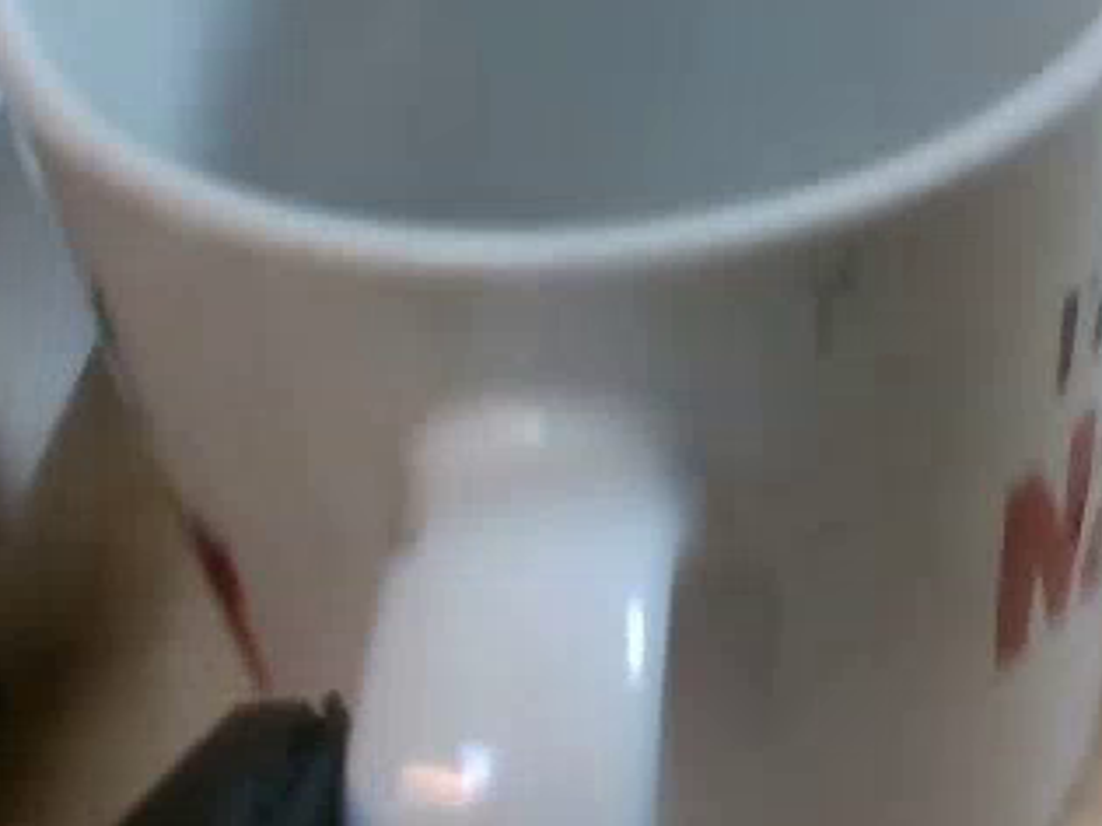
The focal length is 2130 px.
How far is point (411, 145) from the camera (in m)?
0.189
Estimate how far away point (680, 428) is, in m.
0.127
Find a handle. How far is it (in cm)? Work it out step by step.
Position in the image: (505, 754)
Edges: (348, 768), (662, 768)
Size in pixels = 662 − 348 = 314 px
Actual size ≈ 1.7 cm
Distance = focal length × actual size / size in pixels = 2130 × 1.7 / 314 = 11.5 cm
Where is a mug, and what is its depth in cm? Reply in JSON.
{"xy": [638, 54], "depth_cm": 19.3}
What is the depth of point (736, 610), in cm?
14.0
